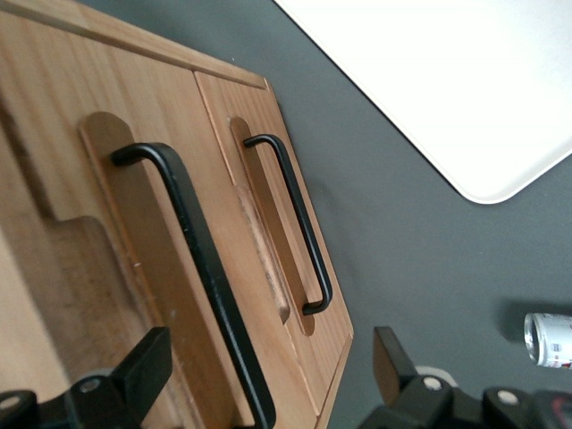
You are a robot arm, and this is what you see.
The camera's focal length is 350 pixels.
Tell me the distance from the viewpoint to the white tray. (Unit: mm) 344
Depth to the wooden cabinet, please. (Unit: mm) 144
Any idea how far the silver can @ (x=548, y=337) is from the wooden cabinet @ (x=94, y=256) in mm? 412
